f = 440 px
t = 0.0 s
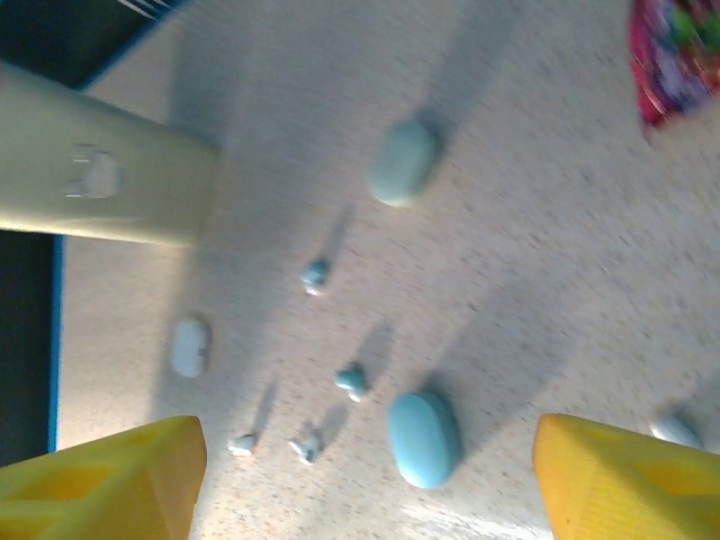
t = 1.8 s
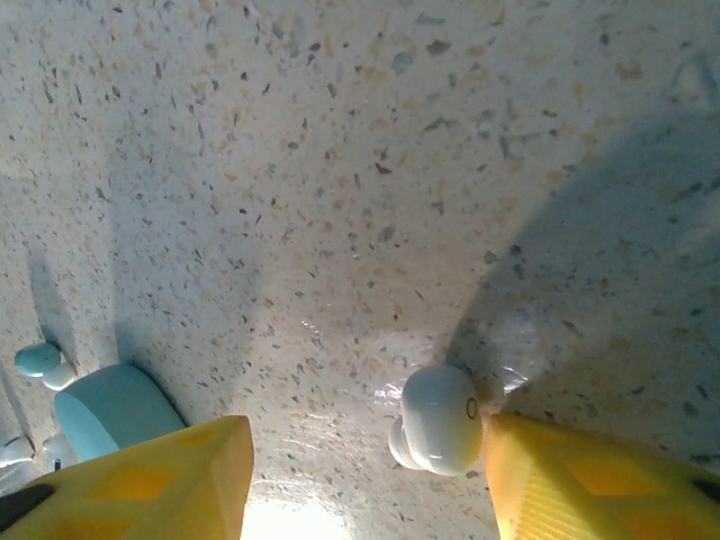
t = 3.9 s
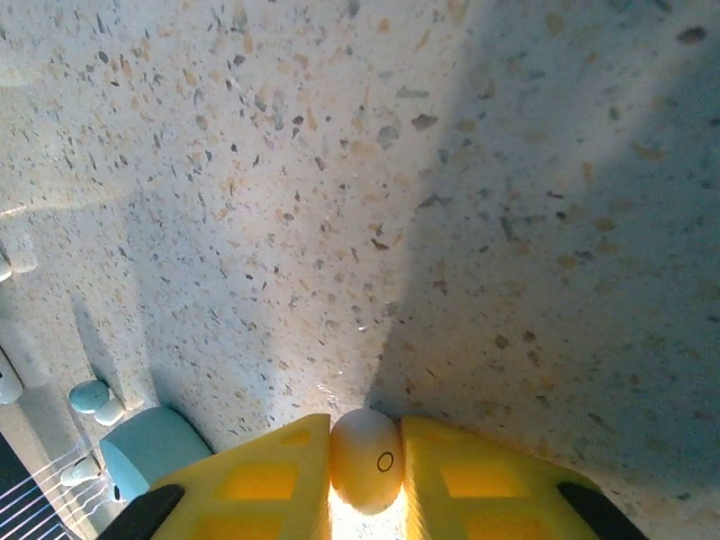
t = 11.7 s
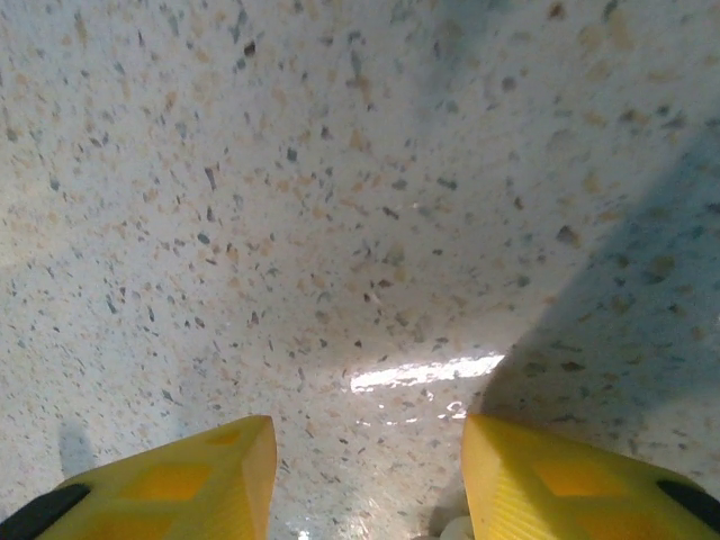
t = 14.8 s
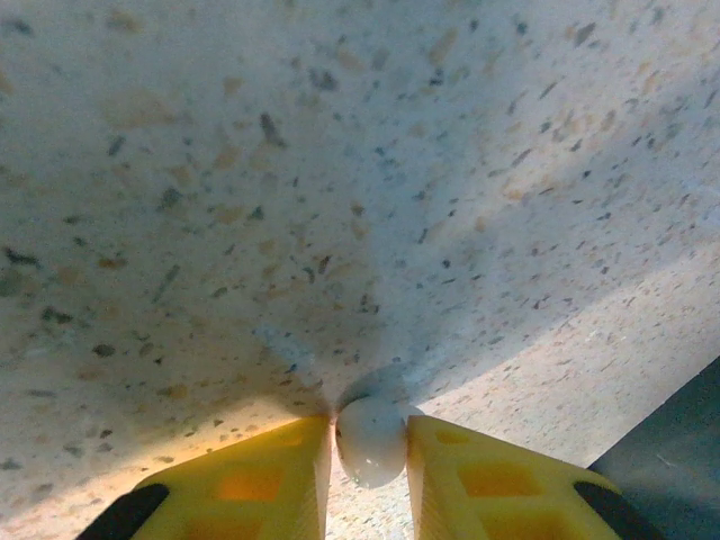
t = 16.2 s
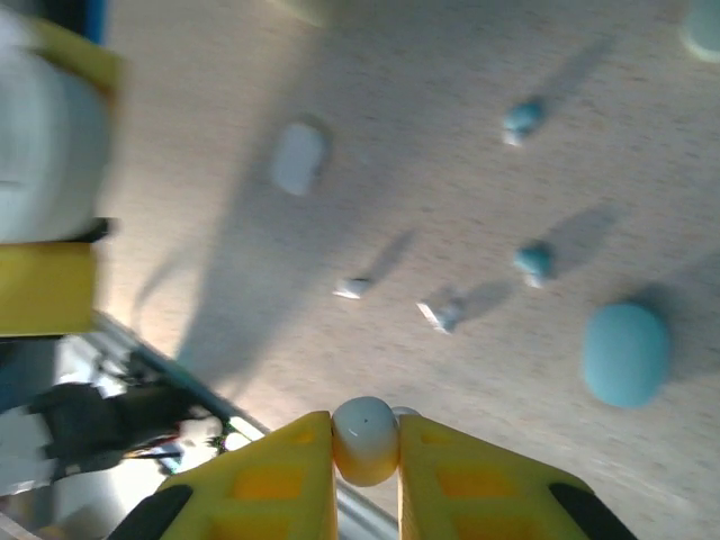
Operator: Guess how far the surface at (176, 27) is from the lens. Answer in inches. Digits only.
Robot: 19.4
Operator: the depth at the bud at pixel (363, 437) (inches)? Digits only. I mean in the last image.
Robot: 3.2
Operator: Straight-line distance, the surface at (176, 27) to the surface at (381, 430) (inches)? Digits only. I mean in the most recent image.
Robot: 21.9
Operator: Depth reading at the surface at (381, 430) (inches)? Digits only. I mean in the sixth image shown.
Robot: 3.3
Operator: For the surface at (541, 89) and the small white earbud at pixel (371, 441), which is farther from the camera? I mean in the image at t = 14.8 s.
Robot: small white earbud at pixel (371, 441)
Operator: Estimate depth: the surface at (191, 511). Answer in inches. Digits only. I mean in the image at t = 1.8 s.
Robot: 2.5
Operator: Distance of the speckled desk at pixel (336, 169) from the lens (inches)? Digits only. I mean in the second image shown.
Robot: 3.5
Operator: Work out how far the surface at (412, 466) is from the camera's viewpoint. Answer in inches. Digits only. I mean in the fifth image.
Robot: 3.4
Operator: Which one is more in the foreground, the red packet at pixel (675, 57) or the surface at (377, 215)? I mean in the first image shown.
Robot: red packet at pixel (675, 57)
